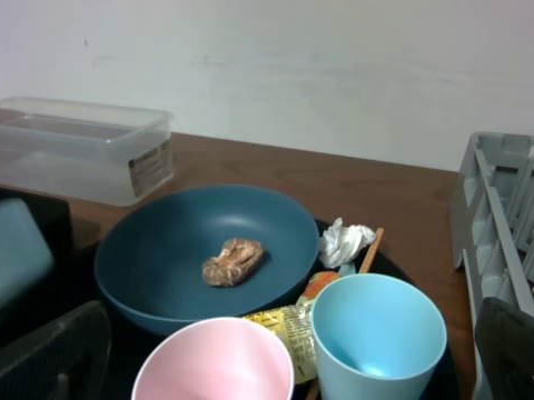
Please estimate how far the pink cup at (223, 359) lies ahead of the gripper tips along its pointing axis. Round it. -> 8 centimetres
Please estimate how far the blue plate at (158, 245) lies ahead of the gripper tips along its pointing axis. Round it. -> 25 centimetres
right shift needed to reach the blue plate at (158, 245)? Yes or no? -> no
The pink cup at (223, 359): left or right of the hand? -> left
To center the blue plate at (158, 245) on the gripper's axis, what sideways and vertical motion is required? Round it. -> left by 14 centimetres, then down by 13 centimetres
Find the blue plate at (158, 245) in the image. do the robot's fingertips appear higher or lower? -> lower
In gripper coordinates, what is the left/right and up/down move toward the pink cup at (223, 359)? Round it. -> left by 4 centimetres, then down by 10 centimetres
